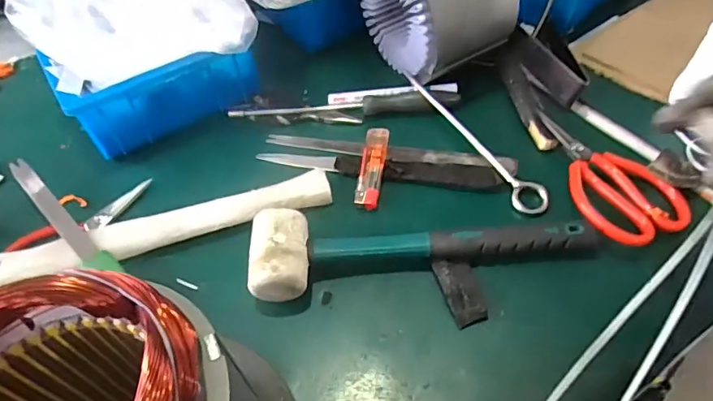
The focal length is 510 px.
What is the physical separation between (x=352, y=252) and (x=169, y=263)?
170 mm

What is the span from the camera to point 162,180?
538mm

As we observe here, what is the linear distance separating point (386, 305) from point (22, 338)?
0.850ft

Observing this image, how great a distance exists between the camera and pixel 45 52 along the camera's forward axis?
51.2cm

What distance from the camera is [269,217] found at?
425 millimetres

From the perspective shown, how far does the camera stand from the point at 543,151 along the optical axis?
0.509m

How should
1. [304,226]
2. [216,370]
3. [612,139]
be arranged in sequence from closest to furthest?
[216,370] → [304,226] → [612,139]

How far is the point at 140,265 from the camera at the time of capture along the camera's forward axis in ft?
1.479

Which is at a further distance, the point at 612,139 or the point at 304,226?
the point at 612,139

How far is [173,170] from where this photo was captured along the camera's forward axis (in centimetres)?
54.6

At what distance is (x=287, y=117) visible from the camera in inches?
22.04

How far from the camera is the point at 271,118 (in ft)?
1.843

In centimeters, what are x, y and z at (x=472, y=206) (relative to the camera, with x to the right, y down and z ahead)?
(10.7, 0.6, 47.2)

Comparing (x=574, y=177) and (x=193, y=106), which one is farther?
(x=193, y=106)

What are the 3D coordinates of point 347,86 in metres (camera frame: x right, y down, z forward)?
(-0.011, -0.141, 0.629)

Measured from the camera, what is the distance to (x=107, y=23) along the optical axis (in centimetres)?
57.4

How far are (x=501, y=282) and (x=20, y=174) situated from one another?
17.86 inches

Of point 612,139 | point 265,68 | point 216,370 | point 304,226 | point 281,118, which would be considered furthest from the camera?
point 265,68

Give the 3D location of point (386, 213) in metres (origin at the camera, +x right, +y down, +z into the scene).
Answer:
(0.028, 0.013, 0.476)

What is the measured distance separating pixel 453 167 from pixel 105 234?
325mm

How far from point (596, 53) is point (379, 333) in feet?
1.348

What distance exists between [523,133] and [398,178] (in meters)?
0.145

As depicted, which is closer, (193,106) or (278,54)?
(193,106)
